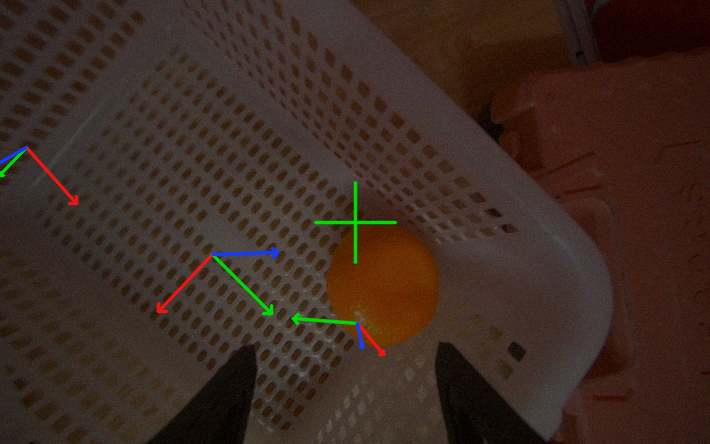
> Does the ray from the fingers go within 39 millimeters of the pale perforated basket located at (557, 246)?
No
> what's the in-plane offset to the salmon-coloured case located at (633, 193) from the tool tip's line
188 millimeters to the right and 27 millimeters up
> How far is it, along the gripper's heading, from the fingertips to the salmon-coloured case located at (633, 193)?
~92 millimeters
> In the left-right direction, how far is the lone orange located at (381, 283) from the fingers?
21 millimeters to the right
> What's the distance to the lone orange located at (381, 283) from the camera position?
~158 millimeters
